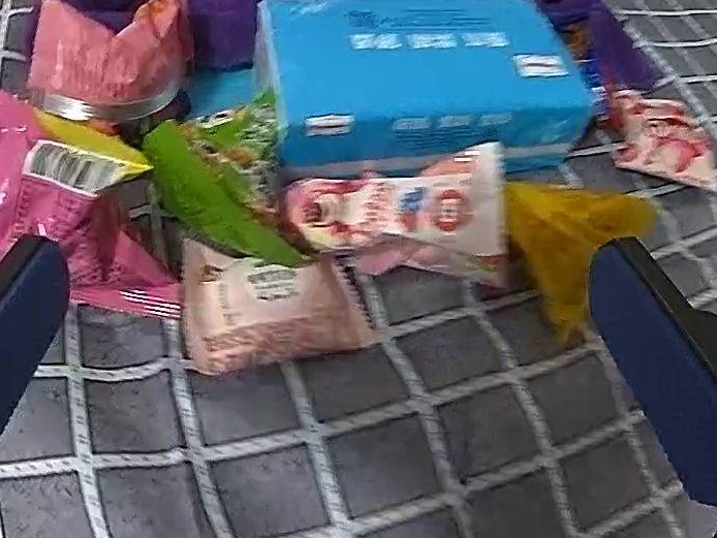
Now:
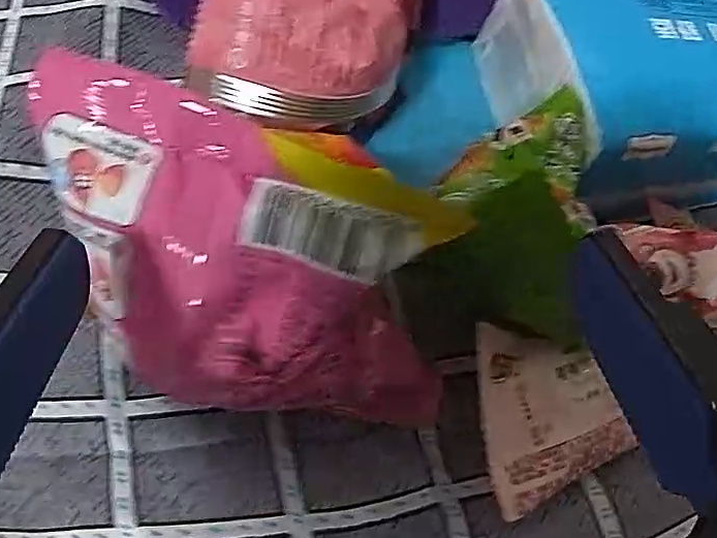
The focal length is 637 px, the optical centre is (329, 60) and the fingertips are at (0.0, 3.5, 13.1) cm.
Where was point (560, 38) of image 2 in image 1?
[271, 55]
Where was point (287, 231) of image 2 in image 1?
[49, 167]
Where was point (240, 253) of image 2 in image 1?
[22, 179]
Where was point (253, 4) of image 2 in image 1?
[63, 46]
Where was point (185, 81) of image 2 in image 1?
[25, 96]
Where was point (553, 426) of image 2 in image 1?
[242, 314]
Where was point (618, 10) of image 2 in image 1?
[326, 32]
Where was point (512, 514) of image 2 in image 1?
[207, 372]
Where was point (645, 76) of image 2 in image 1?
[333, 77]
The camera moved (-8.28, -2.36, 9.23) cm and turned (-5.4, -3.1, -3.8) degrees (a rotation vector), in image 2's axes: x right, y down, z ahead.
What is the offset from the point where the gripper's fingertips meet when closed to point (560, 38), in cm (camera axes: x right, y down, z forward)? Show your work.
In image 1: (271, 55)
Lens distortion: small
With the camera's turn undone = (271, 55) rotated by (5.4, 3.1, 3.8) degrees = (308, -8)
Parallax in x = 308 - 560 = -252 px
Pixels from centre = 308 - 329 = -21 px
Depth = (focal length · move right - pixels from centre · move ahead) / parallax = (637 · (-8.28) - (-21) · 9.23) / (-252) = (-5274.36 - (-193.83)) / (-252) = -5080.53 / (-252) = 20.2 cm
Right of the camera ≈ 7.7 cm
Down from the camera ≈ -0.7 cm
Offset = (right, down, depth) - fingertips = (7.7, -0.7, 20.2) - (0.0, 3.5, 13.1) = (7.7, -4.2, 7.1) cm
Between the fingers? no
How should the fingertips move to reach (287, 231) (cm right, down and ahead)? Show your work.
In image 1: (49, 167)
Lens distortion: too large to triangulate
Depth ≈ 12.8 cm
Right of the camera = (x - centre x) · depth / focal length = (287 - 329) · 12.8 / 637 = -0.8 cm
Down from the camera = (y - centre y) · depth / focal length = (231 - 60) · 12.8 / 637 = 3.4 cm
Offset = (right, down, depth) - fingertips = (-0.8, 3.4, 12.8) - (0.0, 3.5, 13.1) = (-0.8, -0.1, -0.3) cm
Between the fingers? yes
